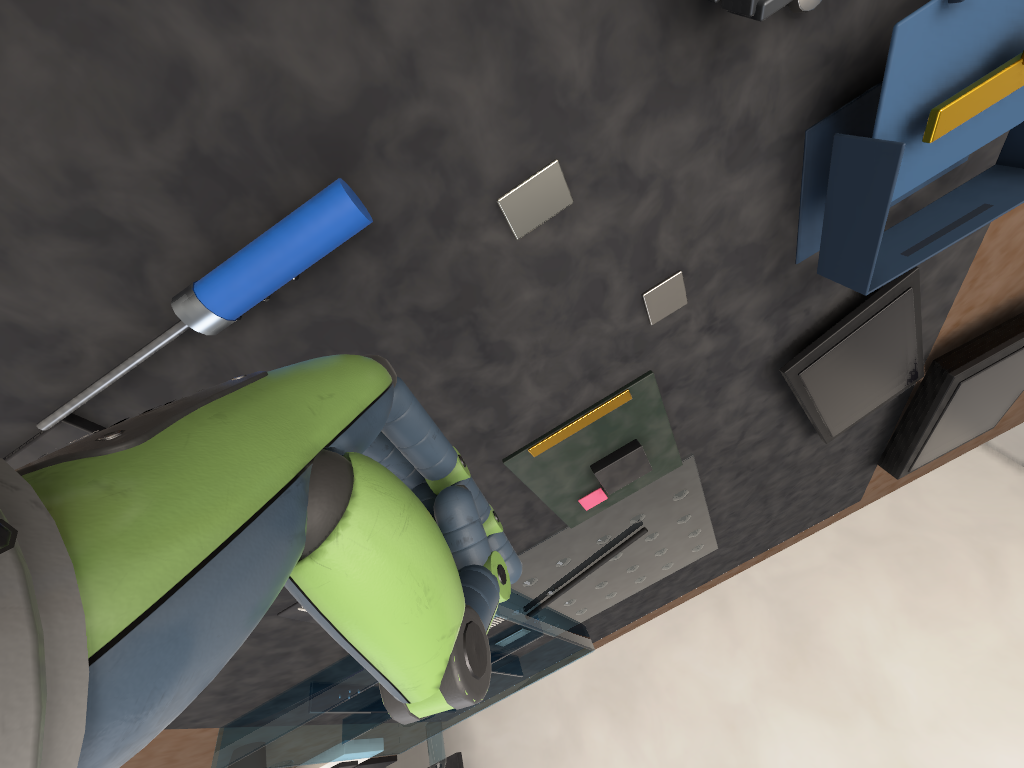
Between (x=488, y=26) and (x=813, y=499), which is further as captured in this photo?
(x=813, y=499)

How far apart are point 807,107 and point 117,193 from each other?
21.76 inches

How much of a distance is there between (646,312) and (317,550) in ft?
1.427

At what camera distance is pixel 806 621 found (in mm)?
1657

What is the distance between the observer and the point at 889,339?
0.574 m

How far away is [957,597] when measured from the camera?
4.935ft

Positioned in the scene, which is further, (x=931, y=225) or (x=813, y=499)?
(x=813, y=499)

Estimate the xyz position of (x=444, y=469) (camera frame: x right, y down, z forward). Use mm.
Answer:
(-27, 35, 153)

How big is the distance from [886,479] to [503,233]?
1.561 metres

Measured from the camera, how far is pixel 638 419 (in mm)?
561

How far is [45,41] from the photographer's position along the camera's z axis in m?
0.199

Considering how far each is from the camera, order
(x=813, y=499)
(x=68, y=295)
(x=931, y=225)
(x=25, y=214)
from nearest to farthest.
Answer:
(x=25, y=214) < (x=68, y=295) < (x=931, y=225) < (x=813, y=499)

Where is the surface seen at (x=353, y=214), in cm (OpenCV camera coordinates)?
(-11.0, -11.7, 26.2)

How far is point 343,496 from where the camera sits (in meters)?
0.074

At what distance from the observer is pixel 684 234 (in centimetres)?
39.3

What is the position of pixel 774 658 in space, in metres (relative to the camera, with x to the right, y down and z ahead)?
(1.135, 1.187, 1.634)

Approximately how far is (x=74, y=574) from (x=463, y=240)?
1.063 feet

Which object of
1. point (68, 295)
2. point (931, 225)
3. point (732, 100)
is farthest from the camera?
point (931, 225)

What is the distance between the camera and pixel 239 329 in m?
0.318

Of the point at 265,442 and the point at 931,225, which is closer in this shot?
the point at 265,442

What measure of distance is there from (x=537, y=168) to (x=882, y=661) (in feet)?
7.414

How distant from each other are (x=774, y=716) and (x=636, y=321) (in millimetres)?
2014

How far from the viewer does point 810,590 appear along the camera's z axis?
5.610 ft
